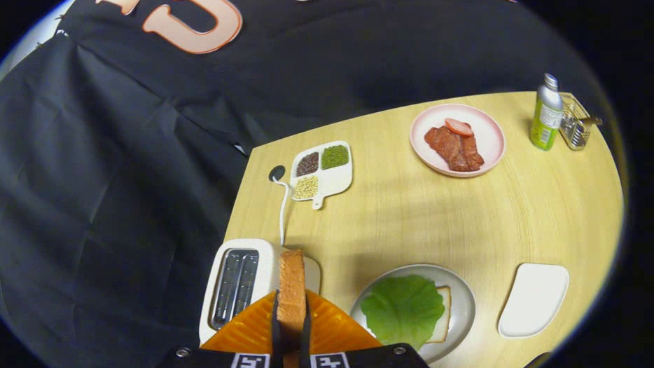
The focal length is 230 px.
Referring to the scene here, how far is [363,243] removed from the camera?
15.91 inches

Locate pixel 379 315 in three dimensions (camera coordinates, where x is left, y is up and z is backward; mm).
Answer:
(-87, -220, -286)

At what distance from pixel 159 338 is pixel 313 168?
997 millimetres

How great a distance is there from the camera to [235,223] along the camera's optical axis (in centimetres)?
59.0

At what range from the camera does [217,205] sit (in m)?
0.936

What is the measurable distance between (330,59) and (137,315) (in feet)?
3.978

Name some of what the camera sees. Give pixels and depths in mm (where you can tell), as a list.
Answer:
- wire holder [575, 123]
- green leaf [404, 308]: 276 mm
- green bottle [546, 115]
- white tray [533, 299]
- pink plate [489, 142]
- bread slice [443, 321]: 245 mm

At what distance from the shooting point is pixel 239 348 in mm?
67

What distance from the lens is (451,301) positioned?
261 mm

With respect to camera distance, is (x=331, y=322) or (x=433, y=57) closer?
(x=331, y=322)

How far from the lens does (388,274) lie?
32.4 cm

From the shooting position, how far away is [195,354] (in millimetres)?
50

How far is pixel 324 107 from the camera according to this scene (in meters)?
0.751

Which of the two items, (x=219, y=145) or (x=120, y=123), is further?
(x=219, y=145)

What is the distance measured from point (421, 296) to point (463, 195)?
0.214 m

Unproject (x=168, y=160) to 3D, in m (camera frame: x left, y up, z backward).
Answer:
(0.628, 0.124, -0.762)

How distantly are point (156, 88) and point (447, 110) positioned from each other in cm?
98.0
